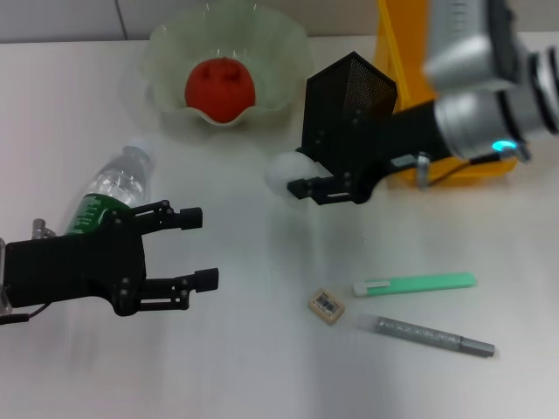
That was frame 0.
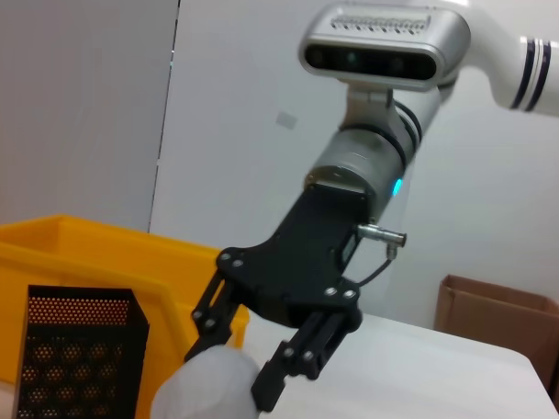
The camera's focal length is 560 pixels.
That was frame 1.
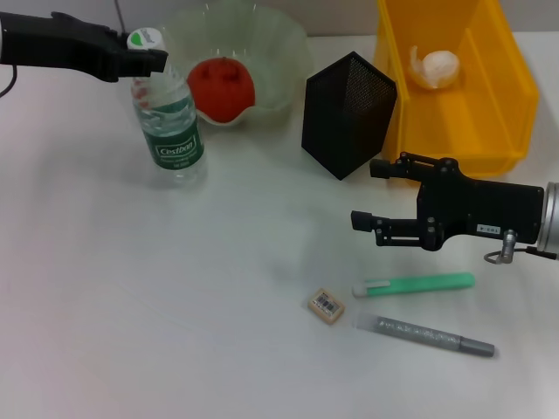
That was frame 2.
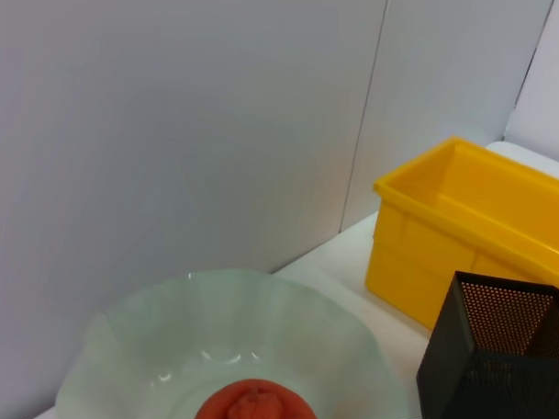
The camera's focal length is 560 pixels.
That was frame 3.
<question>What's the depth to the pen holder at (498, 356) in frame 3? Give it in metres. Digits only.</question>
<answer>0.33</answer>
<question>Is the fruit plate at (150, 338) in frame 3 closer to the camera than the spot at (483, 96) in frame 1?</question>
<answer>yes</answer>
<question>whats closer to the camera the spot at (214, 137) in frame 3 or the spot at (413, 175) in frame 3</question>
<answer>spot at (214, 137) in frame 3</answer>
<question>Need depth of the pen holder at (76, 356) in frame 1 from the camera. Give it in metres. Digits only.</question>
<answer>0.34</answer>
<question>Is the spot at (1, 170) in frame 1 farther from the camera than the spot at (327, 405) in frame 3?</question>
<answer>yes</answer>
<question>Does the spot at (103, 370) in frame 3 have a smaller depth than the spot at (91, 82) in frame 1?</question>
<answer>yes</answer>
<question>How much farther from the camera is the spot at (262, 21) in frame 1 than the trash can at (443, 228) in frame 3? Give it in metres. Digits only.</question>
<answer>0.42</answer>
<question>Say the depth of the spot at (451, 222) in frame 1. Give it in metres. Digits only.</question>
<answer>2.74</answer>
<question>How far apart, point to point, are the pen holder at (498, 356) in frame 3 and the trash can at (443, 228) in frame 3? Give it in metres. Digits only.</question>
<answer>0.12</answer>
